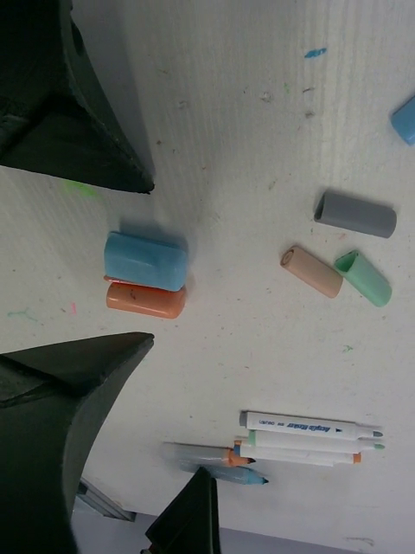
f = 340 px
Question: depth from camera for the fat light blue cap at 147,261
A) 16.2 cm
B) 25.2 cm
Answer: A

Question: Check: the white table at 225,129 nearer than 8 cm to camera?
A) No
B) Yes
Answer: A

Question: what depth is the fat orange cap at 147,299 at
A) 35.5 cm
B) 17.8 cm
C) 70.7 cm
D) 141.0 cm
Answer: B

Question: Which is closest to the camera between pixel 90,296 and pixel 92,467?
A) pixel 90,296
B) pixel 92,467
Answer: A

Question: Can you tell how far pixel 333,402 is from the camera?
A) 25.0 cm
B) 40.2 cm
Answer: A

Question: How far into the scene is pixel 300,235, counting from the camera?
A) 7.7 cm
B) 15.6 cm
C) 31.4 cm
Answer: B

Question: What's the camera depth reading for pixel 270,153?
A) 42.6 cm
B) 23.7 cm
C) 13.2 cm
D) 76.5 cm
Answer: C

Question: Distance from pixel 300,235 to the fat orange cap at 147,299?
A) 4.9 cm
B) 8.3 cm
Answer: B

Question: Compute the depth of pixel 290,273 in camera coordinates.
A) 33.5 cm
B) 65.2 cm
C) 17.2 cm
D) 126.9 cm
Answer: C

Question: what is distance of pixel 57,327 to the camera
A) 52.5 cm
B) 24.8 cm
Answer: B

